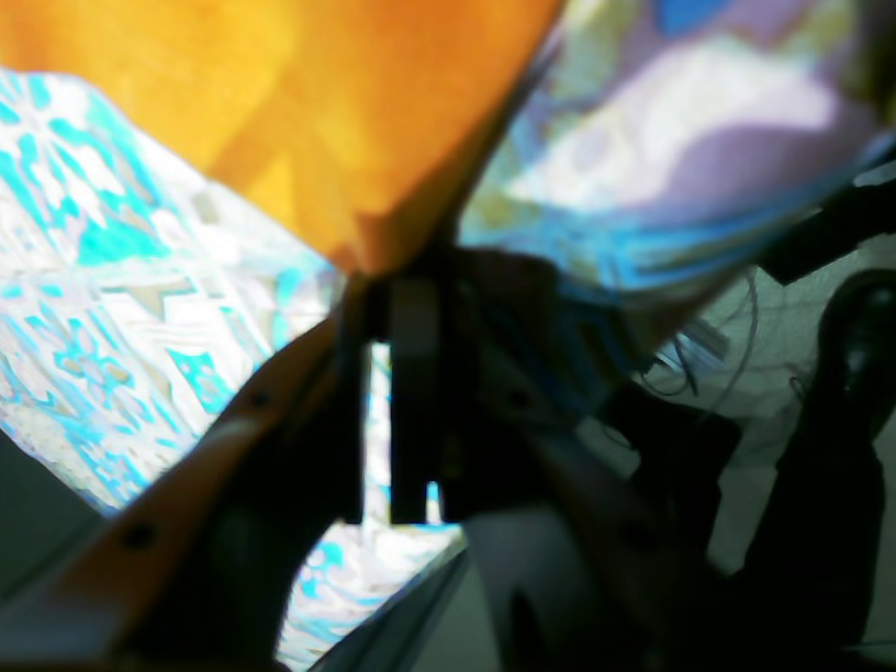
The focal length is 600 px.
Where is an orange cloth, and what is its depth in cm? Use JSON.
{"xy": [312, 64], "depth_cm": 8.8}
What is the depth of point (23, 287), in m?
0.247
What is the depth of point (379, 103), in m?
0.085
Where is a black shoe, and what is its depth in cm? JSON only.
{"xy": [873, 329], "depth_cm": 72.0}
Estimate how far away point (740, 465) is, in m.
1.002
